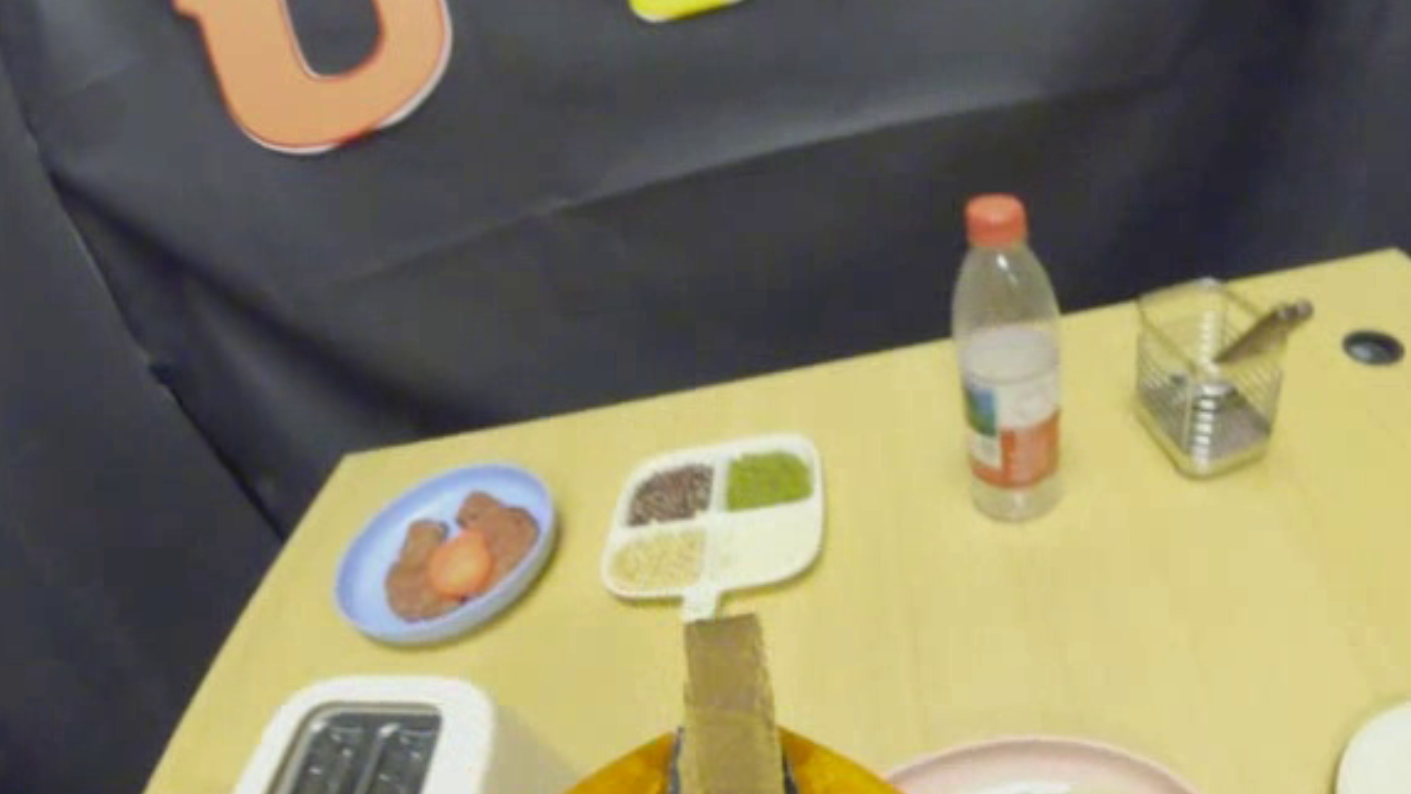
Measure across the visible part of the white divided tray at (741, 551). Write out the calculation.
True size ≈ 16.5 cm
Opposite edges: (602, 552), (822, 508)
Apparent size = √((822 - 602)² + (552 - 508)²) = 224 px
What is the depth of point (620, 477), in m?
0.667
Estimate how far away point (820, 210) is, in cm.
77.3
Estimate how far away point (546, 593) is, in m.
0.556
